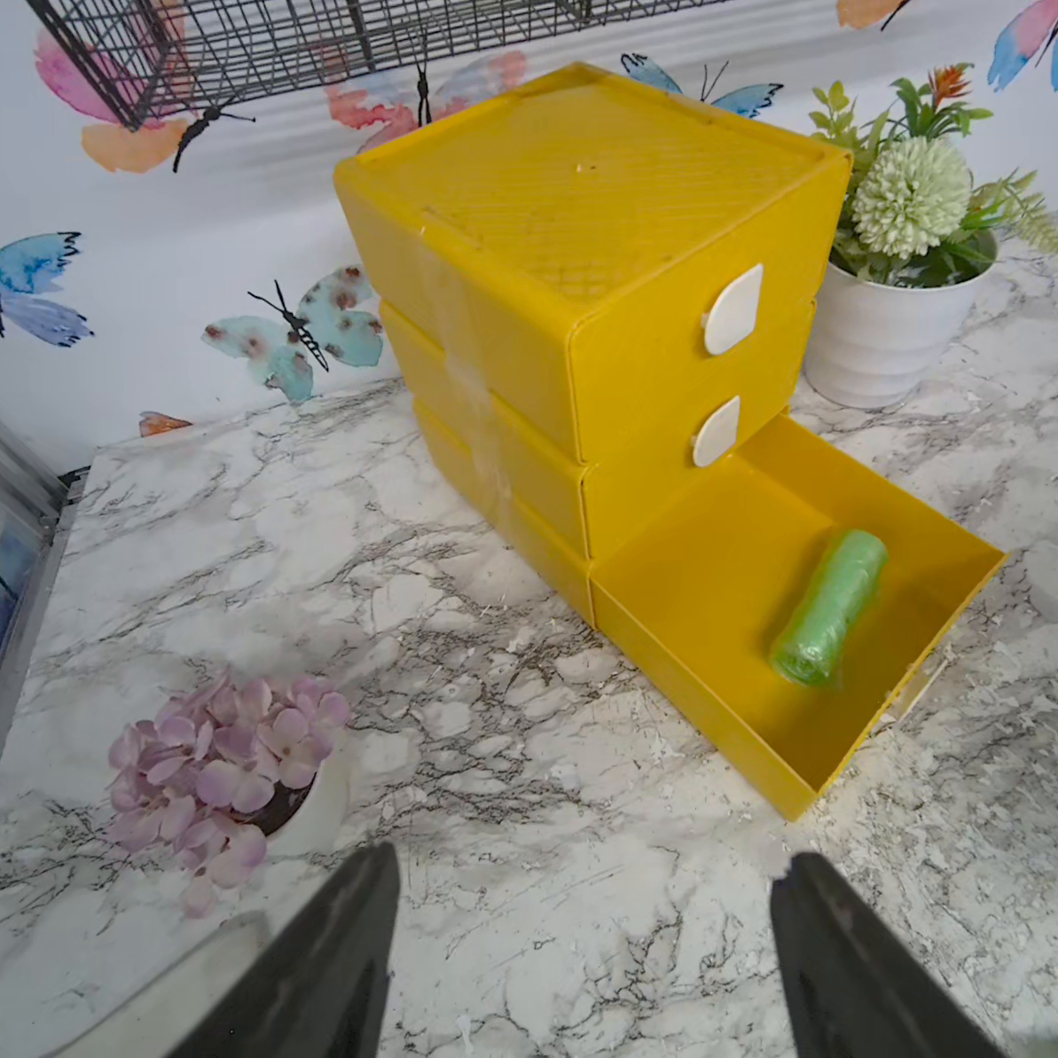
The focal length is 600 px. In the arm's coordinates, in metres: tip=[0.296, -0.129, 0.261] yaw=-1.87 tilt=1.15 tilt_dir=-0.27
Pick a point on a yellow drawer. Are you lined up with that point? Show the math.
Yellow drawer: at (593, 235)
Spot straight below the gripper: (609, 995)
Error right in the image: about 0.005 m, after correcting for the viewing angle (in raw pixels, the point is left of the landing spot)
Error up in the image: about 0.237 m
Image right, in the arm's axes = (cos(yaw), sin(yaw)) = (cos(-1.87), sin(-1.87)) = (-0.295, -0.956)
Image up, in the arm's axes = (-sin(yaw), cos(yaw)) = (0.956, -0.295)
Move = error right * image right + error up * image up = 0.005 * (-0.295, -0.956) + 0.237 * (0.956, -0.295) = (0.225, -0.075) m
Target = tip + move = (0.296, -0.129) + (0.225, -0.075) = (0.521, -0.204) m
Distance to move = sqrt(0.225^2 + (-0.075)^2) = 0.237 m
Lined up (within 0.02 m)? 0.237 >= 0.02, so no
